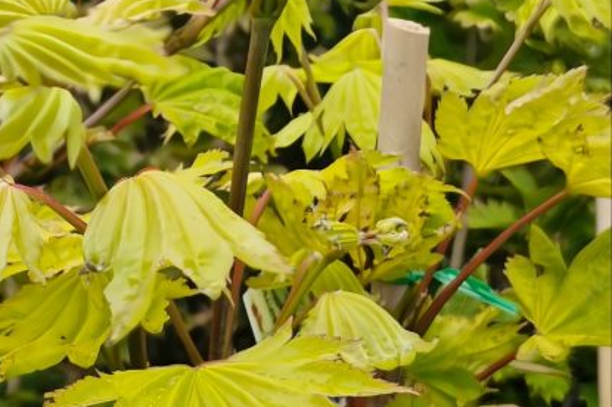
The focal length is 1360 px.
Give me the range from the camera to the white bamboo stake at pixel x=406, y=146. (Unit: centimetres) 44.3
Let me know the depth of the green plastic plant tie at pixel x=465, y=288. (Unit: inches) 17.2
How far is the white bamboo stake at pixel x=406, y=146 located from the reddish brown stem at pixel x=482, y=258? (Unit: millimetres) 45
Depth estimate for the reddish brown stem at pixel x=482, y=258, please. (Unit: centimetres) 44.8
